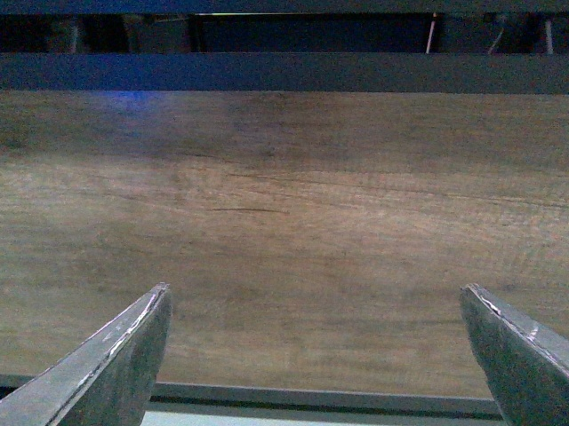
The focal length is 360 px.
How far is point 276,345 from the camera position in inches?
19.11

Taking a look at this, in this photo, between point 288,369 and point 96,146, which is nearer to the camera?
point 96,146

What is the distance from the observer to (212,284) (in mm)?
438

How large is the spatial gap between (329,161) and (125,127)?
20.7cm

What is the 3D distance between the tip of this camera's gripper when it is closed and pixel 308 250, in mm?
305

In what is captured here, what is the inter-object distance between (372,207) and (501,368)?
29.5 centimetres

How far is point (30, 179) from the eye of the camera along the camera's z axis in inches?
15.26

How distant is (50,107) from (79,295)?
0.242 m

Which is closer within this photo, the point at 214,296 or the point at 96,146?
the point at 96,146

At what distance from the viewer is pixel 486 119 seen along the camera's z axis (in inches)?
12.68

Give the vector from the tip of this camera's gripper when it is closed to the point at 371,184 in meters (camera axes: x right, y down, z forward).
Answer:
(0.080, -0.056, 0.260)

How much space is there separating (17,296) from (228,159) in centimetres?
36.0

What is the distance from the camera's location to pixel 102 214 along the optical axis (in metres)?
0.402

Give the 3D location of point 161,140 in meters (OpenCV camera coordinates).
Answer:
(-0.125, -0.078, 0.358)

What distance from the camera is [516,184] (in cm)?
34.8

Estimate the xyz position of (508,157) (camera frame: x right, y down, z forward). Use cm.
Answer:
(21.4, -5.7, 33.6)

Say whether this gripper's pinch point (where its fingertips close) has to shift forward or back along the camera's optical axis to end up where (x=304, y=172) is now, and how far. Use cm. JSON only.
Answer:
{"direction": "forward", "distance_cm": 26.0}

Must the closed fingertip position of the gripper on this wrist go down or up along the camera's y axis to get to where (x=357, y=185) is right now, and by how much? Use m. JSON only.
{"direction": "up", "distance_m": 0.055}

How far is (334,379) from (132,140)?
41.7 centimetres

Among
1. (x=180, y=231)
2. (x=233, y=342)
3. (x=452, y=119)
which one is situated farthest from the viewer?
(x=233, y=342)

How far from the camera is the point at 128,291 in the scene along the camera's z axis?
1.483ft

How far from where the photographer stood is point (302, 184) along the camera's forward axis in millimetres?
367

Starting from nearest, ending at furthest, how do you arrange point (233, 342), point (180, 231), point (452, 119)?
point (452, 119)
point (180, 231)
point (233, 342)

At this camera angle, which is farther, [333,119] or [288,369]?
[288,369]

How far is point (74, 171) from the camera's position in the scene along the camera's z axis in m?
0.380

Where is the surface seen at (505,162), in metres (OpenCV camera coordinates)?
(0.213, -0.053, 0.339)

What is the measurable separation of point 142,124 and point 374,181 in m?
0.240
